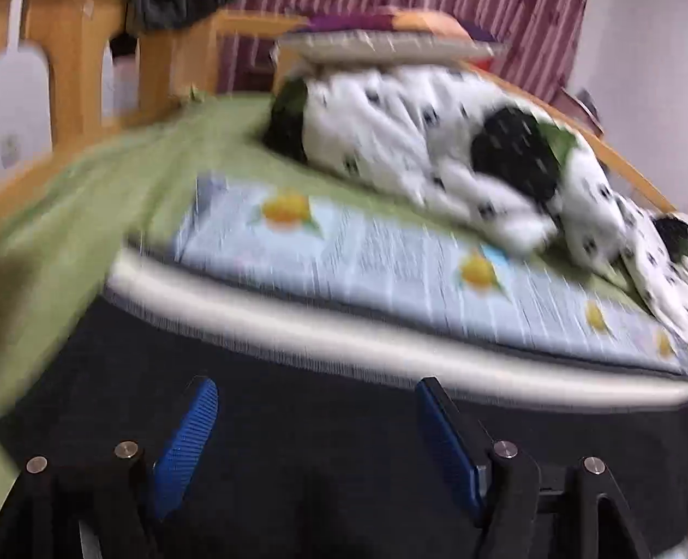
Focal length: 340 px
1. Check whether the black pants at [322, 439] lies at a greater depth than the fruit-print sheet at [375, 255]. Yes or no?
No.
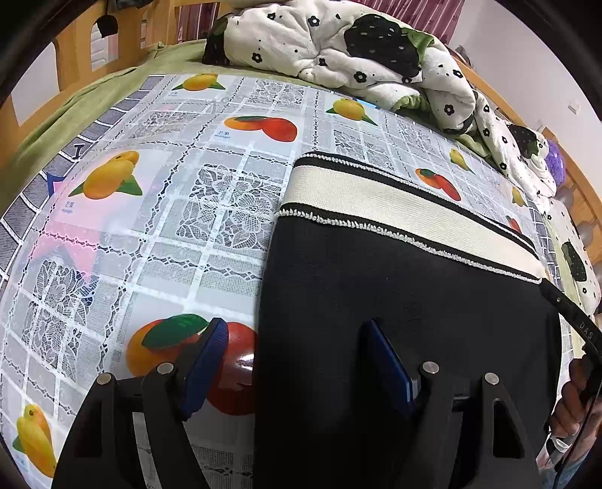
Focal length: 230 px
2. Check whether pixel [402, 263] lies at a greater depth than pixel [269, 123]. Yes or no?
No.
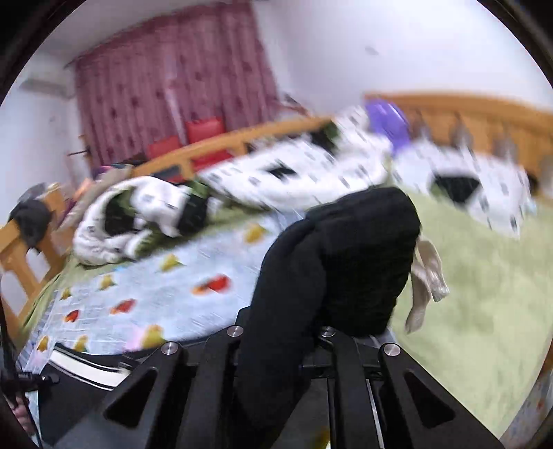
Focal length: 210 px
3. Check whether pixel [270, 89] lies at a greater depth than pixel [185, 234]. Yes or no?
Yes.
